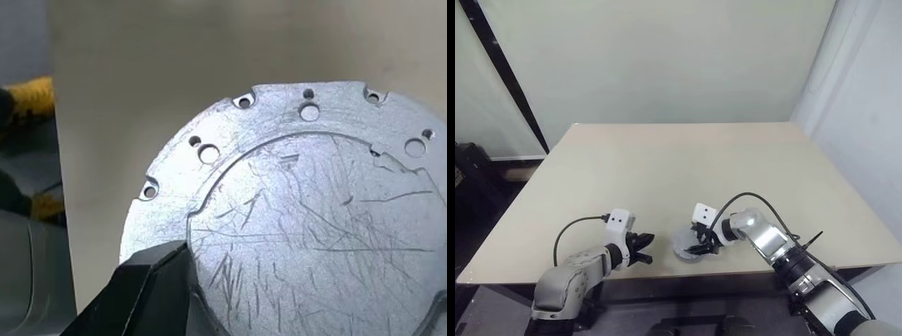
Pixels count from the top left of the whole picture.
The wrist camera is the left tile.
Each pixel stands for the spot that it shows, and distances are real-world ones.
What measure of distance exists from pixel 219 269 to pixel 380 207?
37 mm

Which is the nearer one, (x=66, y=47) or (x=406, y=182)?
(x=406, y=182)

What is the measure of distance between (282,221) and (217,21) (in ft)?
0.319

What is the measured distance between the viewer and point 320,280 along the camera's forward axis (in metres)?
0.091

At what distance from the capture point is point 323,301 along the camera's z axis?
90mm

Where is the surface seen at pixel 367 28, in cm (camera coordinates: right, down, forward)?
(5.0, -4.8, 16.0)

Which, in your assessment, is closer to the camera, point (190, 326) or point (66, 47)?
point (190, 326)

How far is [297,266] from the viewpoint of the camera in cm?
9.3

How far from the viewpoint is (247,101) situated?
111mm

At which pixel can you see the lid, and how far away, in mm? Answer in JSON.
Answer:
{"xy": [318, 269], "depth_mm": 92}

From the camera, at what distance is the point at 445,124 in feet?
0.335

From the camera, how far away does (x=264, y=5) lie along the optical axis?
169 mm

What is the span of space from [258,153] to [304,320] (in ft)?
0.122

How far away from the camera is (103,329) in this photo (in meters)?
0.065

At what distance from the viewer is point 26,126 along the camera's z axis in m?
0.874

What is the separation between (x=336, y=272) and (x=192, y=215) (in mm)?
33

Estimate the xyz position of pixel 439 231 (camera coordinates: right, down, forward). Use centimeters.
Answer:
(4.6, 1.3, 9.3)
